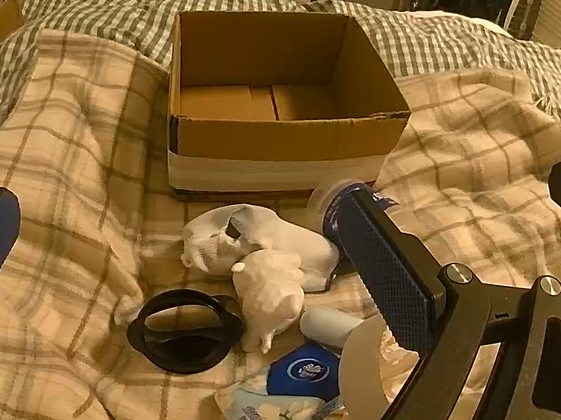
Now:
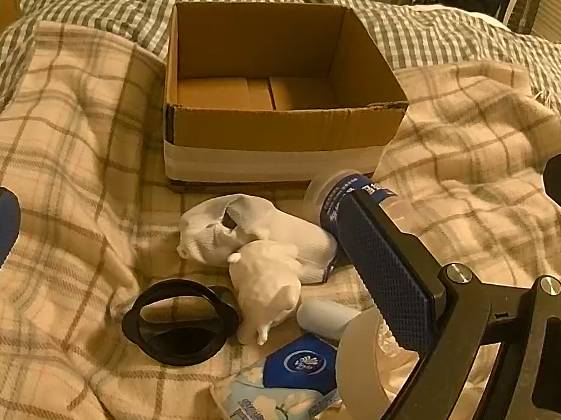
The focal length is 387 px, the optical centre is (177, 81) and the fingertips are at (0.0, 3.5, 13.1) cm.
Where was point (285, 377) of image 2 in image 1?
[288, 385]
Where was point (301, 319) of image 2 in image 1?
[304, 327]
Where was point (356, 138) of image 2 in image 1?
[358, 147]
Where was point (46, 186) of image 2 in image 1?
[50, 196]
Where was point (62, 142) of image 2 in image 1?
[66, 151]
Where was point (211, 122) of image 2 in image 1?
[215, 132]
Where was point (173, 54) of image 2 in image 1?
[176, 62]
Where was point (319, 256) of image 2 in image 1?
[322, 264]
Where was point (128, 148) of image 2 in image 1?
[131, 157]
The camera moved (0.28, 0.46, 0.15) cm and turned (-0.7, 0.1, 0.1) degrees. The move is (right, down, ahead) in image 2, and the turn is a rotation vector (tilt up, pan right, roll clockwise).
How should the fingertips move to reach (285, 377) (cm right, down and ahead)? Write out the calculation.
Same point in image 1: (288, 385)
Lens distortion: too large to triangulate
Depth ≈ 15.9 cm
Right of the camera ≈ 5.9 cm
Down from the camera ≈ 16.3 cm
Offset = (right, down, depth) - fingertips = (5.9, 16.3, 15.9) - (0.0, 3.5, 13.1) = (5.9, 12.8, 2.8) cm
Would the fingertips close on that exact spot? no
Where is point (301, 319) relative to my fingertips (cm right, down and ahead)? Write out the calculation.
Same point in image 1: (304, 327)
Lens distortion: too large to triangulate
Depth ≈ 20.3 cm
Right of the camera ≈ 7.9 cm
Down from the camera ≈ 15.2 cm
Offset = (right, down, depth) - fingertips = (7.9, 15.2, 20.3) - (0.0, 3.5, 13.1) = (7.9, 11.7, 7.2) cm
Would the fingertips close on that exact spot? no
